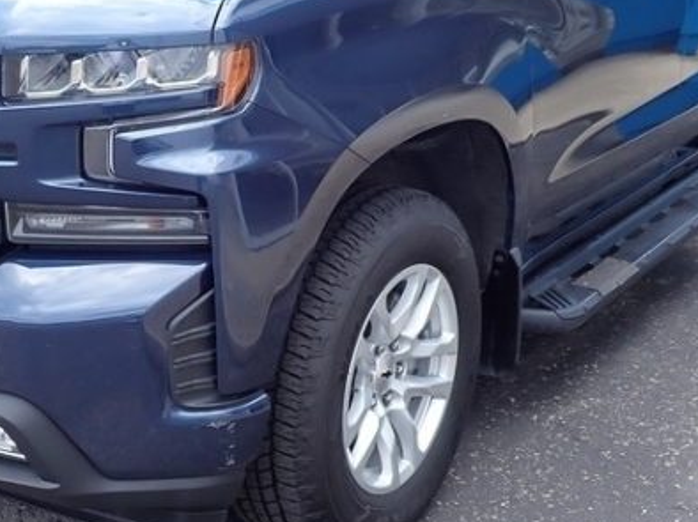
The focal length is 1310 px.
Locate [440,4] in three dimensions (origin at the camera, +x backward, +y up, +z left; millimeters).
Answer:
(-2883, 565, -201)

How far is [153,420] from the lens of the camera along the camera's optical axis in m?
2.38

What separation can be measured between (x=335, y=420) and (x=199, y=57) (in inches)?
32.3

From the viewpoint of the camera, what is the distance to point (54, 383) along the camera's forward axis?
7.51 ft

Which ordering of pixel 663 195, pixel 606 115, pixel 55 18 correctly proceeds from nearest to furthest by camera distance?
pixel 55 18 < pixel 606 115 < pixel 663 195

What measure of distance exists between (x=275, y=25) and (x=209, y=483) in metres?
0.87

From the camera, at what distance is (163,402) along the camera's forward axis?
2381 mm

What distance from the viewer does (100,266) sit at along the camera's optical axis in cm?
232

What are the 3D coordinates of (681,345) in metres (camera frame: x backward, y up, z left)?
(-4.47, -0.27, -1.08)

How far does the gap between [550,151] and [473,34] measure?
57 cm

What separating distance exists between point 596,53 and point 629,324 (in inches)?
51.9

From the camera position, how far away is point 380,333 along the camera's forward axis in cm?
291

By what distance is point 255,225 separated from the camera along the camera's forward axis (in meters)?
2.40

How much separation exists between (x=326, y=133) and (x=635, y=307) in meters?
2.57

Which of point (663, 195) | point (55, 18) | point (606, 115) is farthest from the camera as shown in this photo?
point (663, 195)

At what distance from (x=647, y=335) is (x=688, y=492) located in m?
1.15

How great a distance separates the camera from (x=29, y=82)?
226 cm

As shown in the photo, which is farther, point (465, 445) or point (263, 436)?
point (465, 445)

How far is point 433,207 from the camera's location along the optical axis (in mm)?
2940

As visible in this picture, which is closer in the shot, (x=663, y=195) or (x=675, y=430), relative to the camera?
(x=675, y=430)

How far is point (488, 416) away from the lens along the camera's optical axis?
12.6 feet

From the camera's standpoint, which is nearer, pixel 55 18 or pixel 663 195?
pixel 55 18

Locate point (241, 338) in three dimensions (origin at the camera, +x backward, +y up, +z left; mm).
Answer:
(-2451, -144, 200)
